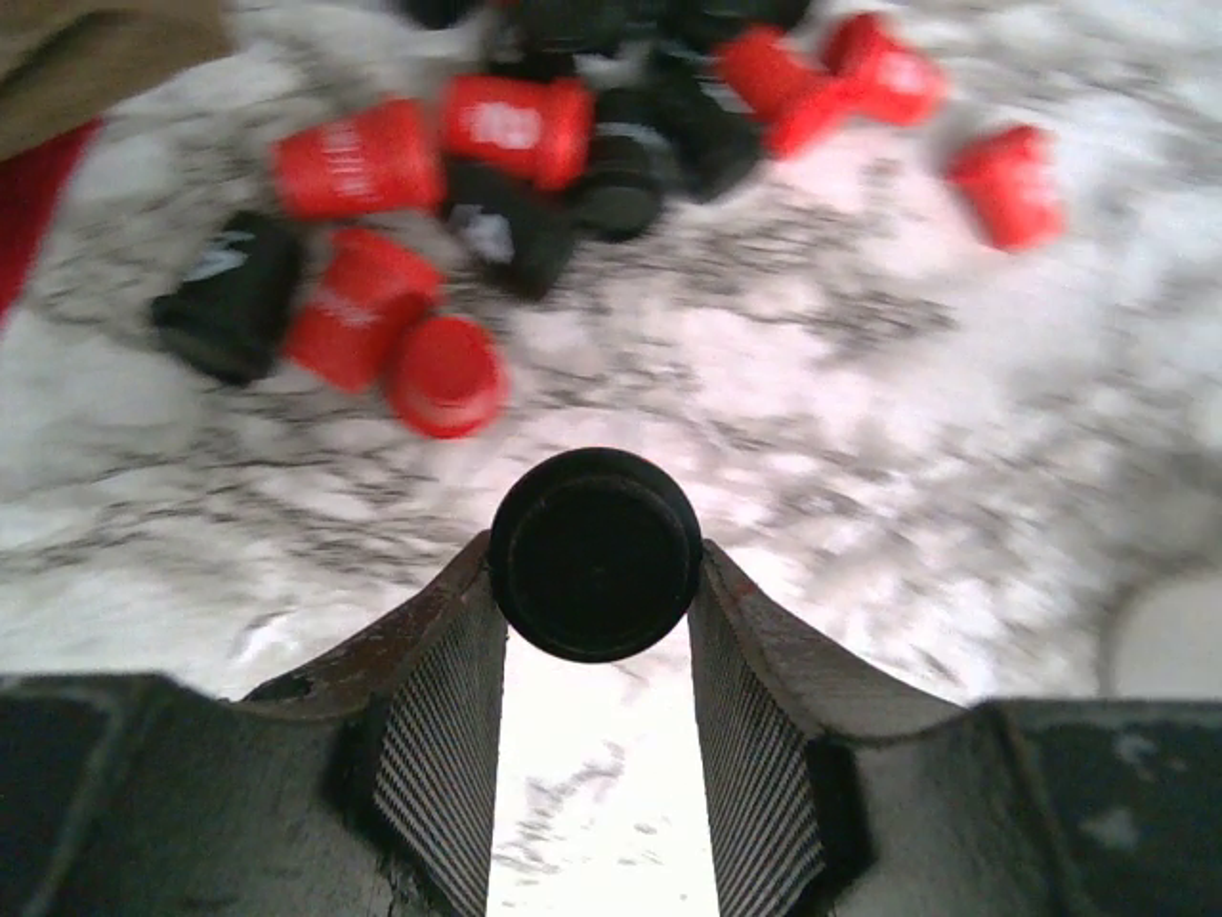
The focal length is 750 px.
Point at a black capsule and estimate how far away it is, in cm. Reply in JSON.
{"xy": [222, 319], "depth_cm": 19.2}
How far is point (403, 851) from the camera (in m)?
0.068
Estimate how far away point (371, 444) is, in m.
0.233
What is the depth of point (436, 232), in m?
0.245
